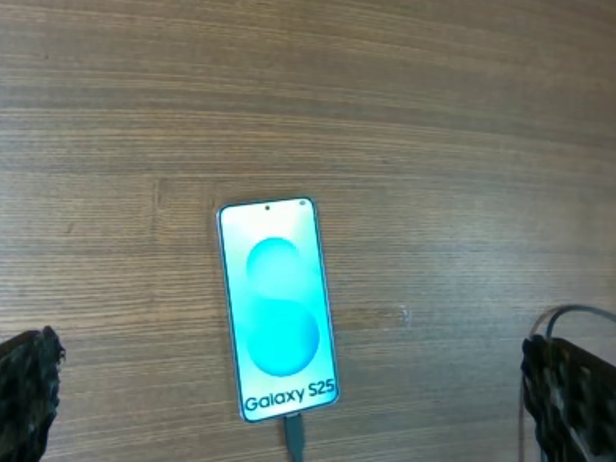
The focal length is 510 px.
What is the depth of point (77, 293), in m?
0.313
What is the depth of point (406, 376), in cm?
37.9
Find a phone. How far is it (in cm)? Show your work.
Pixel: (270, 234)
Endpoints: (264, 202), (291, 411)
Size in the image = sqrt((291 - 264)^2 + (411 - 202)^2) = 211 px
Actual size ≈ 14.2 cm
Depth = focal length * actual size / size in the image = 510 * 14.2 / 211 = 34.3 cm
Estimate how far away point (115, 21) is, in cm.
33.9
